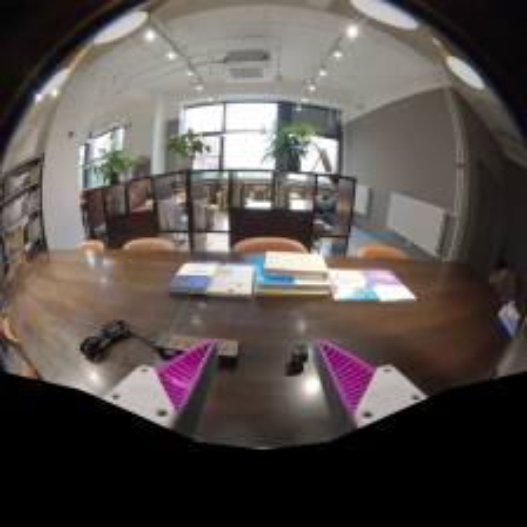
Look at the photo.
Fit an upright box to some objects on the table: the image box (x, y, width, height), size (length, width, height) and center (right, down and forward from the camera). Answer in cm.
1. small black object: [292, 346, 16, 16], [3.6, 2.8, 4.9], [8.5, 22.3, 44.5] cm

